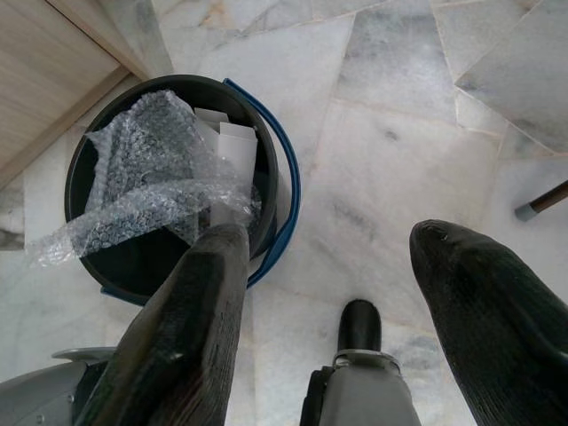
Between point (186, 272) and point (38, 68), the one that comes first in depth is point (186, 272).
The segment joining point (164, 152) and point (383, 36) has a length of 46.7 cm.
distance from point (38, 68) to point (477, 166) is roughly 80.4 cm
